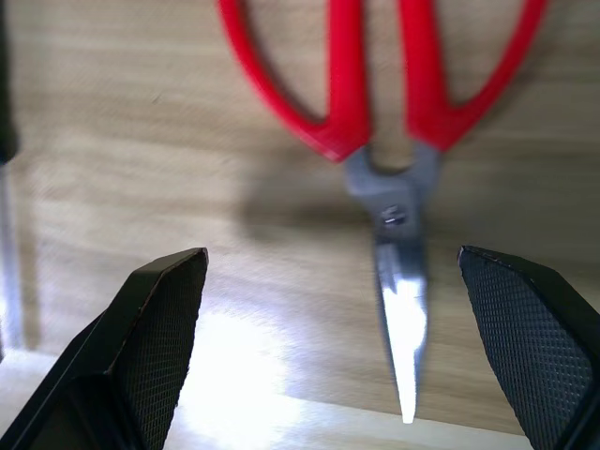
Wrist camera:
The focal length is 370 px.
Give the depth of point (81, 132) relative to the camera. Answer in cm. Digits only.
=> 12.2
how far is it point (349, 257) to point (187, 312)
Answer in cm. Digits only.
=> 5.0
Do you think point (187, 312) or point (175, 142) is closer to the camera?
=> point (187, 312)
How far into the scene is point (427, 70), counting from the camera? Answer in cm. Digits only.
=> 9.8
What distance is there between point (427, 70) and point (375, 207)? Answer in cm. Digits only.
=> 3.9
